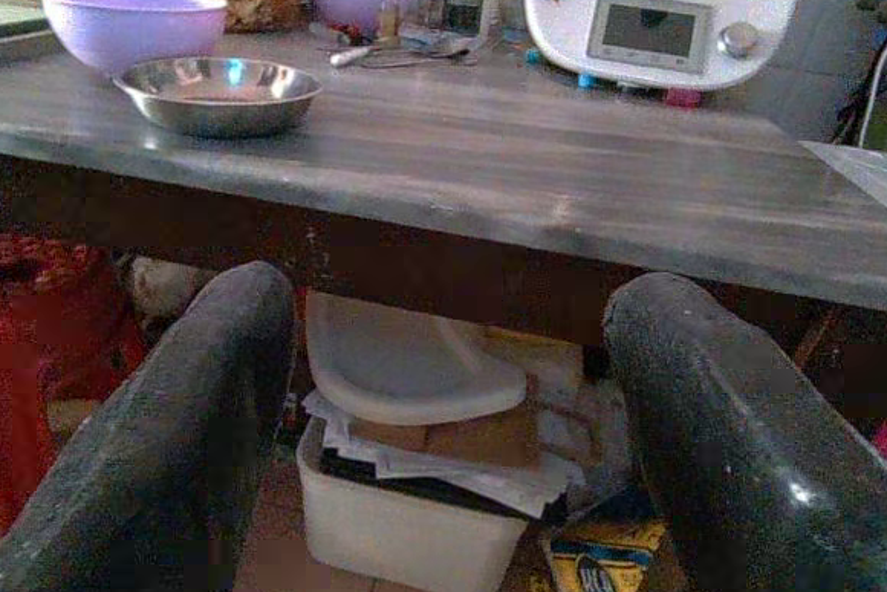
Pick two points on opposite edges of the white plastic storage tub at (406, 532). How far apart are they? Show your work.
Actual size ≈ 31.7 cm
Opposite edges: (301, 481), (503, 580)
Size in pixels = √((503 - 301)² + (580 - 481)²) = 225 px
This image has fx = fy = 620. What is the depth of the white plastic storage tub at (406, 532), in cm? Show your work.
Distance from the camera = focal length · actual size / size in pixels = 620 · 31.7 / 225 = 87.4 cm
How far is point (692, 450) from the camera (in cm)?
7.2
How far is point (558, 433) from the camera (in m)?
0.851
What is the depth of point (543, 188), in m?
0.402
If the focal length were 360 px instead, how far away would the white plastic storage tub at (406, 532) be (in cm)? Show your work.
Distance from the camera = focal length · actual size / size in pixels = 360 · 31.7 / 225 = 50.7 cm
